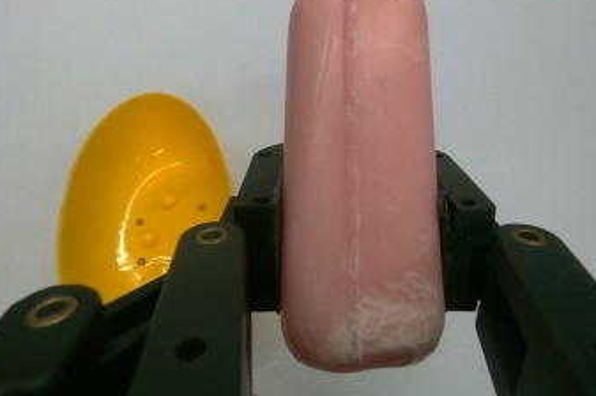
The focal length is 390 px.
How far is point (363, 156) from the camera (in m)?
0.078
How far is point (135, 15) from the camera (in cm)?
27.9
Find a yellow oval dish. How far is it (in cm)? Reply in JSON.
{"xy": [138, 195], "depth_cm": 19.5}
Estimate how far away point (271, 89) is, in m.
0.261
